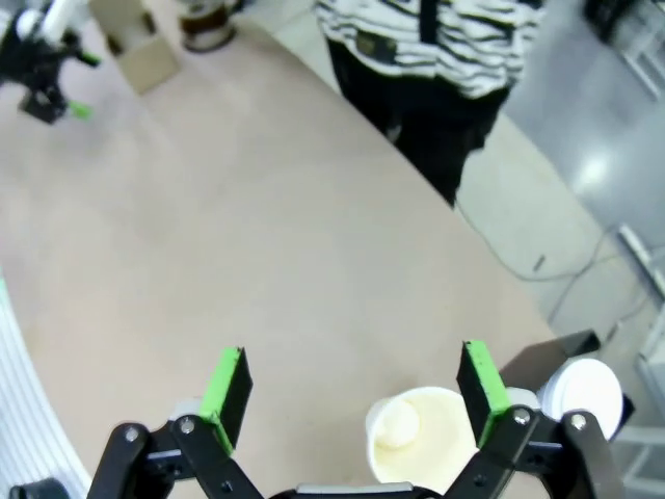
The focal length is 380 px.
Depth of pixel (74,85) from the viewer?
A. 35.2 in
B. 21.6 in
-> B
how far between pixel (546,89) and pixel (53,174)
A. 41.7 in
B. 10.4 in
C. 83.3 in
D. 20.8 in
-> C
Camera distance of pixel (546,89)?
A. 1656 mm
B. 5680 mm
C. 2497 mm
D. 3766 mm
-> A
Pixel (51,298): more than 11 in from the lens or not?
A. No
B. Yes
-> B
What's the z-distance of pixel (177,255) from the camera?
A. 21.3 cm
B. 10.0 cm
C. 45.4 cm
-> C
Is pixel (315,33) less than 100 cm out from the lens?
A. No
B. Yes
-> A
